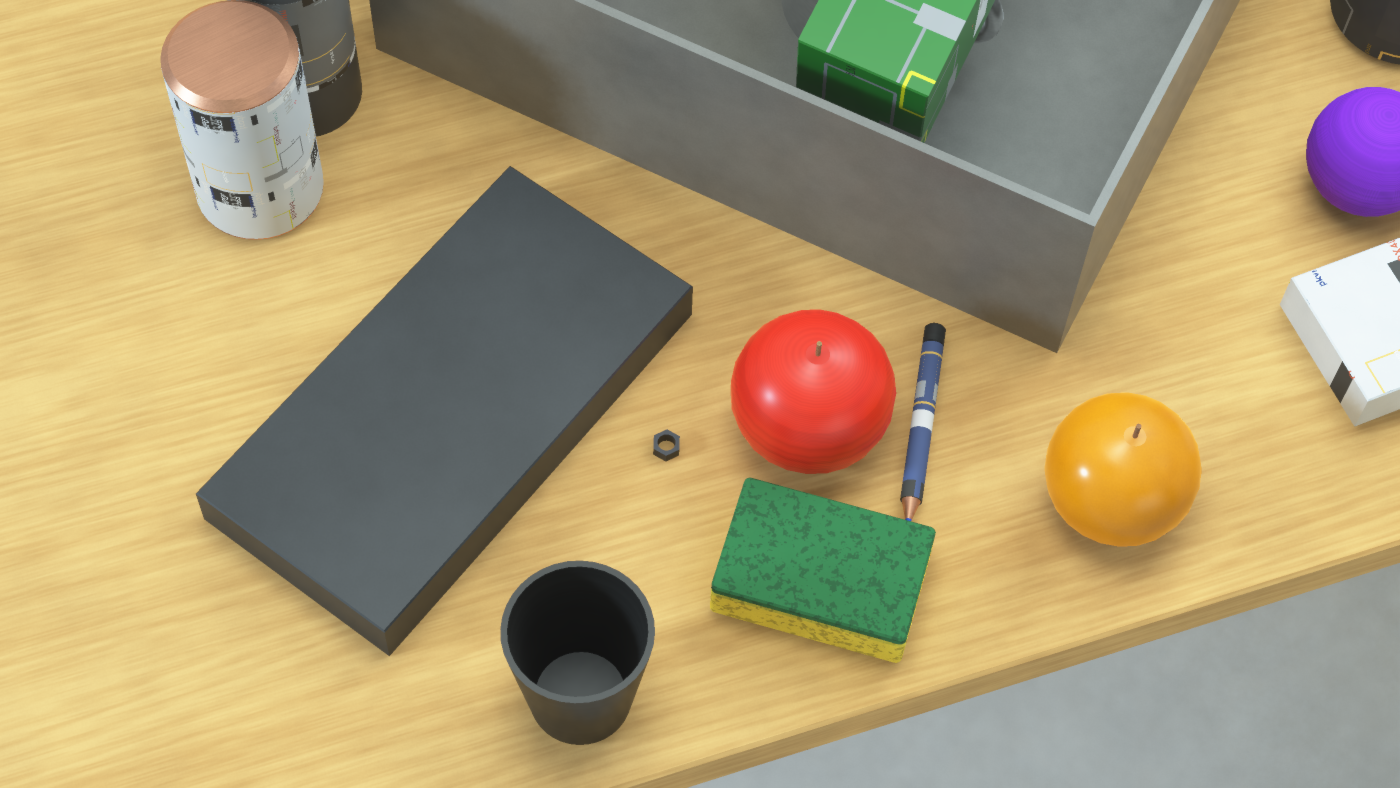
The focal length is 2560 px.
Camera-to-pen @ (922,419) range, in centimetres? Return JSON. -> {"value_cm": 127}
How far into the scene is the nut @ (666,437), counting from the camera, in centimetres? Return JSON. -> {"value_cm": 127}
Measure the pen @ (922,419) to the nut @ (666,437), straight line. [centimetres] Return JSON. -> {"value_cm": 13}
